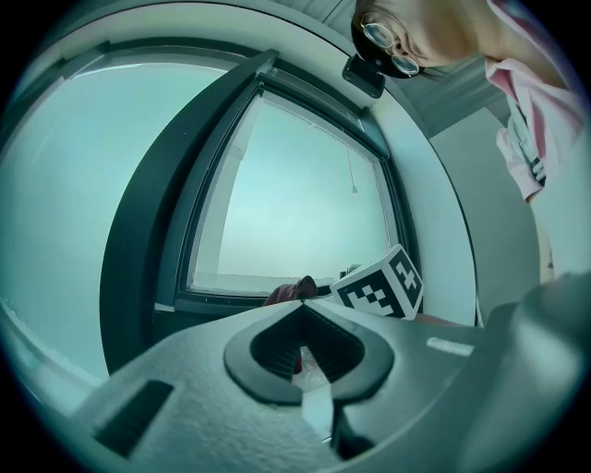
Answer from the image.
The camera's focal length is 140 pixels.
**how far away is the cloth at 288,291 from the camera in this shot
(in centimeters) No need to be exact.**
21 centimeters

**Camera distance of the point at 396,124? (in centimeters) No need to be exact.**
72 centimeters

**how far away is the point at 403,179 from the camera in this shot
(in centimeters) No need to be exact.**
68 centimeters

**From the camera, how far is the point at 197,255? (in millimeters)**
255 millimeters

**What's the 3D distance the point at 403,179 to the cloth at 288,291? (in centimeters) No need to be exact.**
89 centimeters

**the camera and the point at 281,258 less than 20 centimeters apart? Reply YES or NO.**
NO

